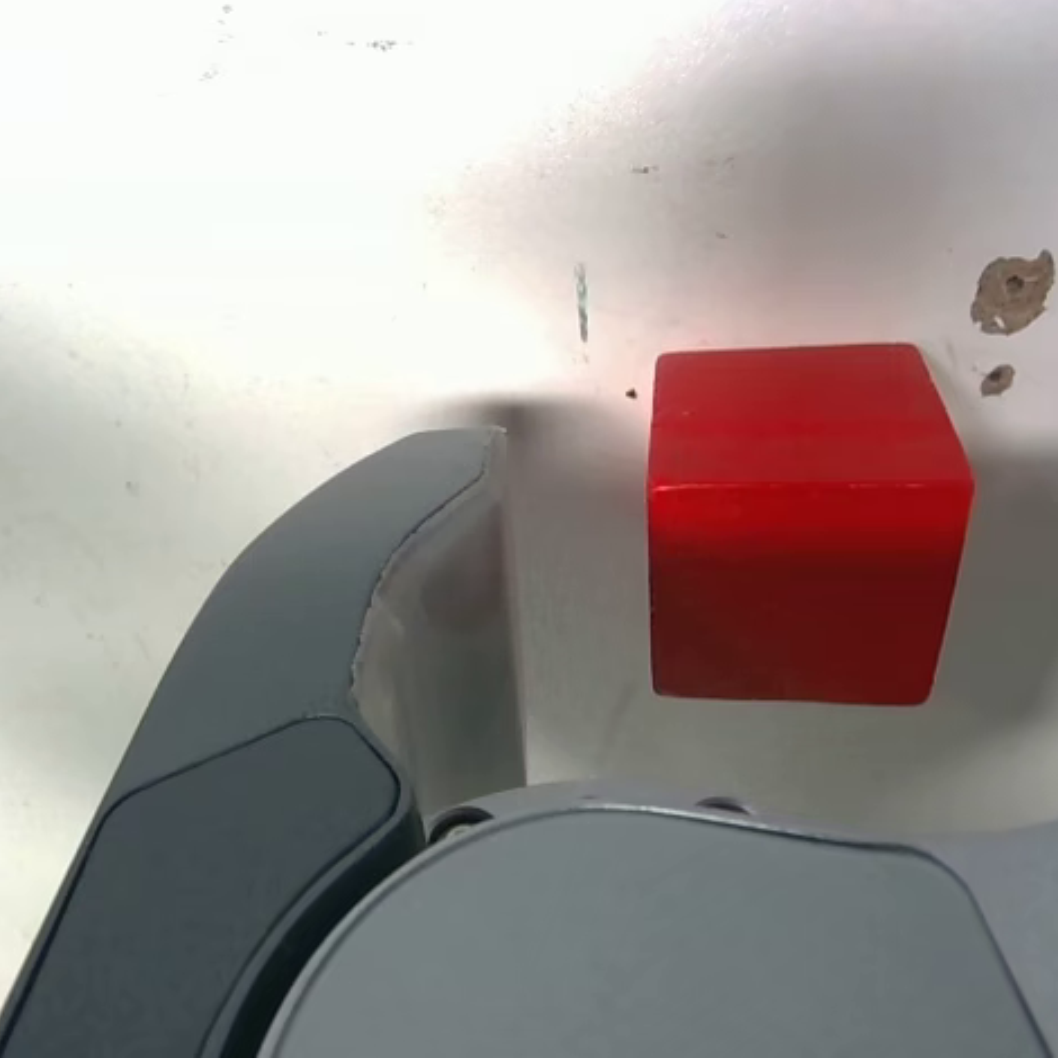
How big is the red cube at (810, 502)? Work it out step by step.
Physical size ≈ 5.3 cm
Edges: (810, 350), (810, 698)
Apparent size = 698 - 350 = 348 px
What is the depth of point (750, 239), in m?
0.132
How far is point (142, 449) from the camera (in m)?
0.177
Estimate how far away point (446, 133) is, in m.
0.131
